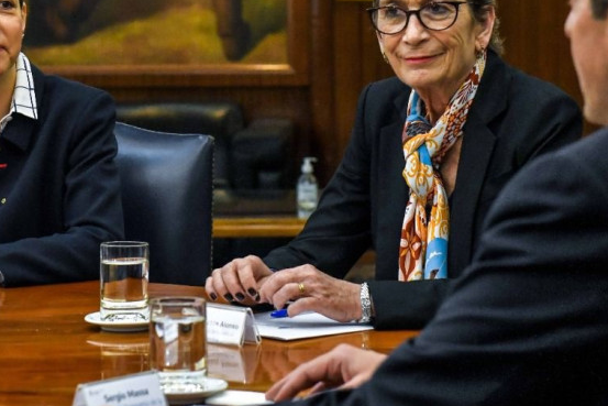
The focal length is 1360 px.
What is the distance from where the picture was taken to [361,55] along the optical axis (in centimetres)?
773

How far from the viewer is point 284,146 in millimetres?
7112

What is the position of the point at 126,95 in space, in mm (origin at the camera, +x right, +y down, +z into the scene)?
(-1027, -624, 7865)

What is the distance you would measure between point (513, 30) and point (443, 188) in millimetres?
5202

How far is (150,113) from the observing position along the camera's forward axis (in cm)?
740

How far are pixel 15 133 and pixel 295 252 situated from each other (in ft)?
2.26

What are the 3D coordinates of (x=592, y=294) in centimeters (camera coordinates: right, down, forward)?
(27, 8, 129)

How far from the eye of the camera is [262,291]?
90.9 inches

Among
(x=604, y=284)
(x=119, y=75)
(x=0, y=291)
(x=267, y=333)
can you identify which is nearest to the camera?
(x=604, y=284)

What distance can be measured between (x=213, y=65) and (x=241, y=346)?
585 centimetres

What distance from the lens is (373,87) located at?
2.98m

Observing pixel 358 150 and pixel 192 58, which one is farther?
pixel 192 58

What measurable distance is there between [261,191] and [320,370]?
13.9 ft

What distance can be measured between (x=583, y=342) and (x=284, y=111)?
663cm

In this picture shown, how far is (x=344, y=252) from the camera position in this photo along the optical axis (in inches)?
116

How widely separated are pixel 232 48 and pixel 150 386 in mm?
6297

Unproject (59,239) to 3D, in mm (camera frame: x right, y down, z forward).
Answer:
(-500, 74, 2789)

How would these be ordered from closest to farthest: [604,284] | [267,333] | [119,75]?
[604,284] < [267,333] < [119,75]

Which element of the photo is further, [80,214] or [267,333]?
[80,214]

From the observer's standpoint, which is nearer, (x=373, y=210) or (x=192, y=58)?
(x=373, y=210)

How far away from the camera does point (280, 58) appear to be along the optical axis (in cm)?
785

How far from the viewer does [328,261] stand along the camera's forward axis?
2.92 metres

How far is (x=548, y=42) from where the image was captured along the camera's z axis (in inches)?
306
